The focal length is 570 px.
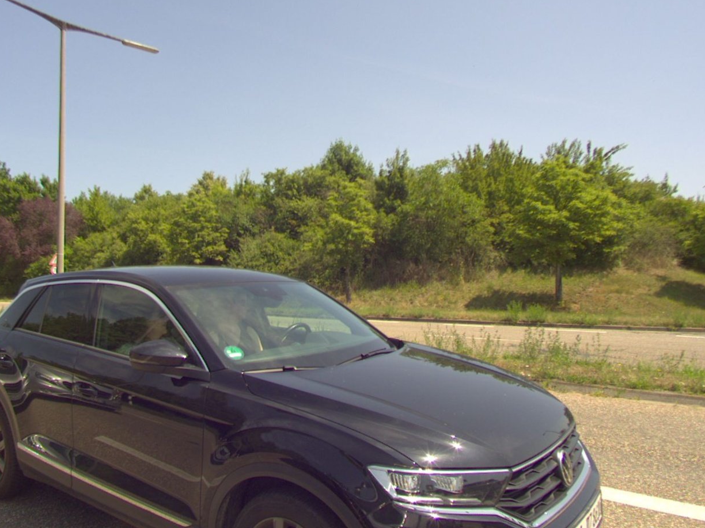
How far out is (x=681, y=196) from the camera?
117 feet

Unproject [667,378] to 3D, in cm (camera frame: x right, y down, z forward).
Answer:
(379, 137, 771)

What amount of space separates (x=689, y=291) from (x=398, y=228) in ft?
43.9

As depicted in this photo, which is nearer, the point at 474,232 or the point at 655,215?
the point at 474,232

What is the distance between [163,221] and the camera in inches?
1495

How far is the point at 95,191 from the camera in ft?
151

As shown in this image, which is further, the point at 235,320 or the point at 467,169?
the point at 467,169

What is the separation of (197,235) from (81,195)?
2883cm

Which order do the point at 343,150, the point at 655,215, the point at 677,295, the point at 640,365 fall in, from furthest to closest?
the point at 343,150
the point at 655,215
the point at 677,295
the point at 640,365

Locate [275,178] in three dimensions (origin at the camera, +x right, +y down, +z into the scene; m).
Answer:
(-4.87, -5.21, 35.59)

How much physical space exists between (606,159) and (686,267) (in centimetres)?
836

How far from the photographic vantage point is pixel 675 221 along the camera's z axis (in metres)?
34.9

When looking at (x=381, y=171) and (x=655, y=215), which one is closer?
(x=381, y=171)

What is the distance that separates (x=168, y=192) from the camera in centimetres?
4747

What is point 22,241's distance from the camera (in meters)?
42.9

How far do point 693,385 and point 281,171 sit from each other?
99.4ft

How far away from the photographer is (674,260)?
33056 mm

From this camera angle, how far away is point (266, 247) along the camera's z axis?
3197cm

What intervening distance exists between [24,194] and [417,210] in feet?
114

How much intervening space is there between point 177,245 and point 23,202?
21235mm

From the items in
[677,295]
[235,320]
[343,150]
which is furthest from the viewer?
[343,150]

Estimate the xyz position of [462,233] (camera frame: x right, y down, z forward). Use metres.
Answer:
(5.33, -1.45, 29.62)

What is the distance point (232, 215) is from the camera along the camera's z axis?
34.1 meters
